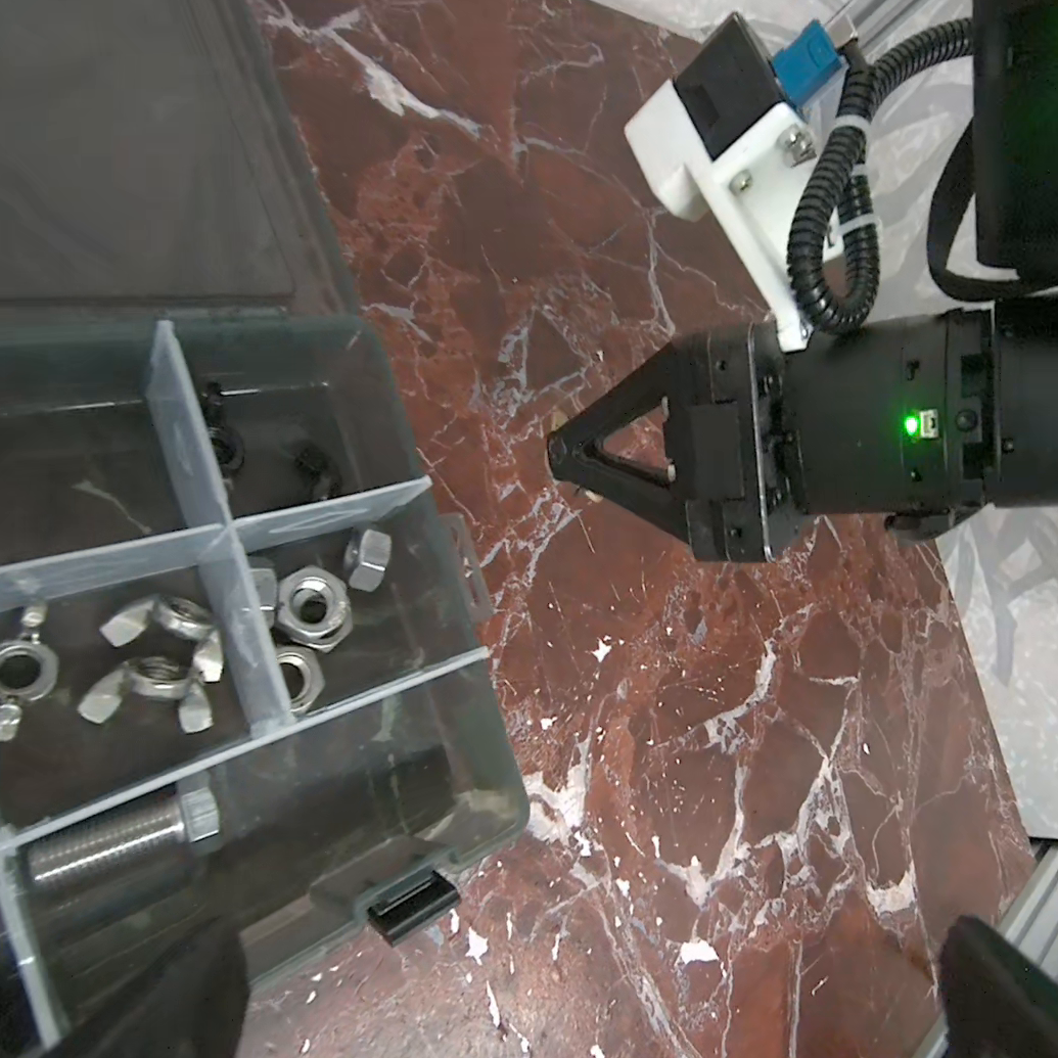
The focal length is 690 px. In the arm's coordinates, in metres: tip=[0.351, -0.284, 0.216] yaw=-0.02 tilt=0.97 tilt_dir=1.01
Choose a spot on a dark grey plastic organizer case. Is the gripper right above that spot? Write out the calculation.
Dark grey plastic organizer case: at (485, 744)
Where the gripper would land: (250, 872)
Gap right in the picture ≈ 0.074 m
Gap up in the picture ≈ 0.043 m
Picture right, in the arm's axes = (cos(yaw), sin(yaw)) = (cos(-0.02), sin(-0.02)) = (1.000, -0.020)
Picture up, in the arm's axes = (-sin(yaw), cos(yaw)) = (0.020, 1.000)
Move = gap right × picture right + gap up × picture up = 0.074 × (1.000, -0.020) + 0.043 × (0.020, 1.000) = (0.075, 0.042) m
New position = tip + move = (0.351, -0.284) + (0.075, 0.042) = (0.426, -0.242) m
Length of the move = √(0.075² + 0.042²) = 0.086 m
Lined up (within 0.02 m)? 0.086 ≥ 0.02, so no
